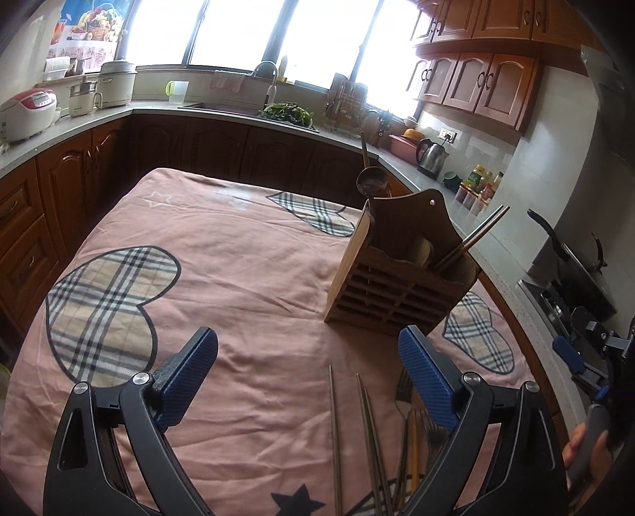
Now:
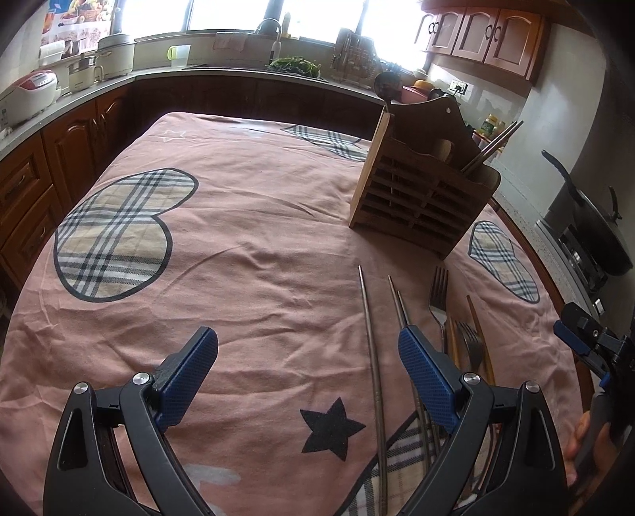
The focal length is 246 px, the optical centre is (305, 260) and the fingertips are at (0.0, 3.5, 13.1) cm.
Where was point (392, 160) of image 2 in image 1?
[368, 268]
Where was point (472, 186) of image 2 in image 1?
[447, 286]
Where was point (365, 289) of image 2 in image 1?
[333, 389]
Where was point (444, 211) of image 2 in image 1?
[417, 308]
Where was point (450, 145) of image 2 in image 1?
[429, 248]
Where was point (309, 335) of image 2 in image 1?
[280, 434]
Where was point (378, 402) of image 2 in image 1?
[337, 487]
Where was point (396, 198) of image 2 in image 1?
[370, 299]
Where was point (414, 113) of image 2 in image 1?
[397, 206]
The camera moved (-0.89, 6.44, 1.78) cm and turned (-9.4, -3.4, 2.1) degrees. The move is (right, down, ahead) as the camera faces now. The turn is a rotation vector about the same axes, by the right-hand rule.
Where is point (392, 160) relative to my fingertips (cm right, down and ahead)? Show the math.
Match in image 1: (368, 268)
Lens distortion: too large to triangulate
Depth by eye: about 21.8 cm
Right of the camera: about 8.6 cm
Down from the camera: about -9.8 cm
Offset = (right, down, depth) - fingertips = (8.6, -9.8, 21.8) - (0.0, 3.5, 13.1) = (8.6, -13.3, 8.7) cm
If I closed now, would that point be between the fingertips? no
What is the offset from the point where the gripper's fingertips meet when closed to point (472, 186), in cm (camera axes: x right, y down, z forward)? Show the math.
Match in image 1: (447, 286)
Lens distortion: too large to triangulate
Depth by eye: about 21.2 cm
Right of the camera: about 18.0 cm
Down from the camera: about -8.0 cm
Offset = (right, down, depth) - fingertips = (18.0, -8.0, 21.2) - (0.0, 3.5, 13.1) = (18.0, -11.5, 8.1) cm
If I closed now, would that point be between the fingertips? no
